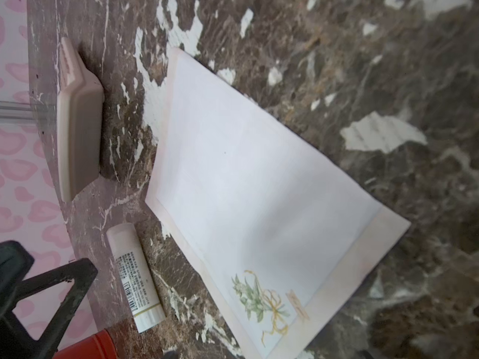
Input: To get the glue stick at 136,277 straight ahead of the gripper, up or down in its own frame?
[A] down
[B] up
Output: [A] down
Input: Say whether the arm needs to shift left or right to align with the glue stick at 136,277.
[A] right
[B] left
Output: [B] left
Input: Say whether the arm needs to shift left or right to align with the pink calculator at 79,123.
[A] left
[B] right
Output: [A] left
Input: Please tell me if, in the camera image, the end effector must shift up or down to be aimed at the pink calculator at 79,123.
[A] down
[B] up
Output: [B] up
